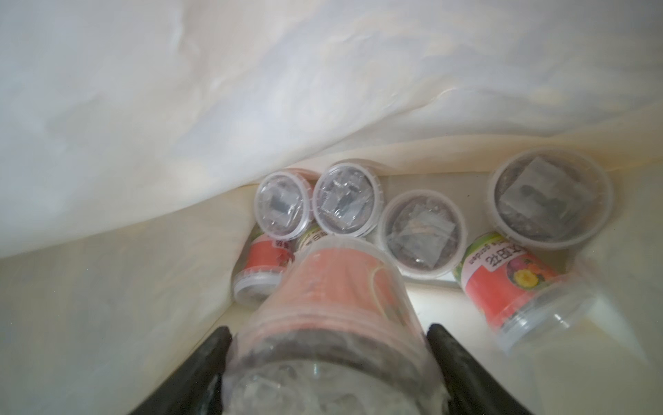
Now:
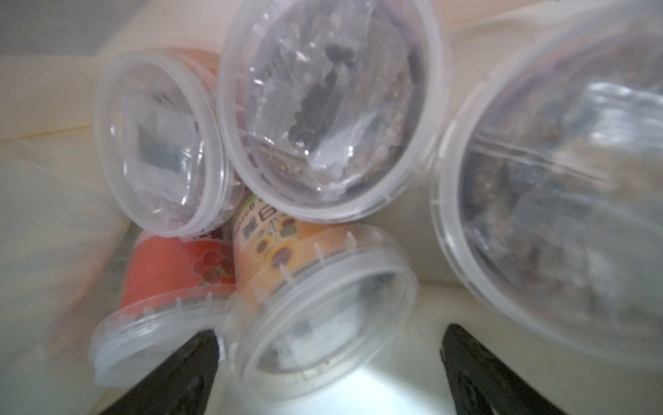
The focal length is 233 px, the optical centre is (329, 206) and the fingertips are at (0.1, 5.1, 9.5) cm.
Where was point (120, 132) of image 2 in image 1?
[264, 196]
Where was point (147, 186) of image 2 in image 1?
[270, 217]
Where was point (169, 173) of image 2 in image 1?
[281, 213]
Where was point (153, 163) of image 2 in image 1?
[275, 209]
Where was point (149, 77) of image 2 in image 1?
[282, 178]
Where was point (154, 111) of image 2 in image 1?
[280, 190]
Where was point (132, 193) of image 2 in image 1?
[262, 219]
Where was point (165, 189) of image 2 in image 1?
[278, 219]
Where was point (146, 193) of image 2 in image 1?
[269, 220]
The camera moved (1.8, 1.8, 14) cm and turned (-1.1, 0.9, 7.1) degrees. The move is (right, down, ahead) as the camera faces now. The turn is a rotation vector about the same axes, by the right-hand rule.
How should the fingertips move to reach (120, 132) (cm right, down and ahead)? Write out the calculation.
In image 1: (264, 196)
Lens distortion: small
Without the rotation = (264, 196) rotated by (1.1, -0.9, -7.1) degrees = (259, 200)
Shift in x = 259 - 120 = 139 px
Pixels from centre = 259 - 329 = -70 px
Depth = (focal length * move right - pixels from centre * move ahead) / shift = (233 * 1.8 - (-70) * 14) / 139 = (419.4 - (-980)) / 139 = 1399.4 / 139 = 10.1 cm
Right of the camera: about -9.1 cm
Down from the camera: about -3.0 cm
Offset = (right, down, depth) - fingertips = (-9.1, -3.0, 10.1) - (0.1, 5.1, 9.5) = (-9.2, -8.1, 0.6) cm
Between the fingers? no
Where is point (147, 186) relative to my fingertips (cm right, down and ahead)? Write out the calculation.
In image 1: (270, 217)
Lens distortion: small
Without the rotation = (270, 217) rotated by (1.1, -0.9, -7.1) degrees = (268, 220)
Shift in x = 268 - 147 = 121 px
Pixels from centre = 268 - 329 = -61 px
Depth = (focal length * move right - pixels from centre * move ahead) / shift = (233 * 1.8 - (-61) * 14) / 121 = (419.4 - (-854)) / 121 = 1273.4 / 121 = 10.5 cm
Right of the camera = (x - centre x) * depth / focal length = (147 - 329) * 10.5 / 233 = -8.2 cm
Down from the camera = (y - centre y) * depth / focal length = (186 - 206) * 10.5 / 233 = -0.9 cm
Offset = (right, down, depth) - fingertips = (-8.2, -0.9, 10.5) - (0.1, 5.1, 9.5) = (-8.3, -6.0, 1.0) cm
Between the fingers? no
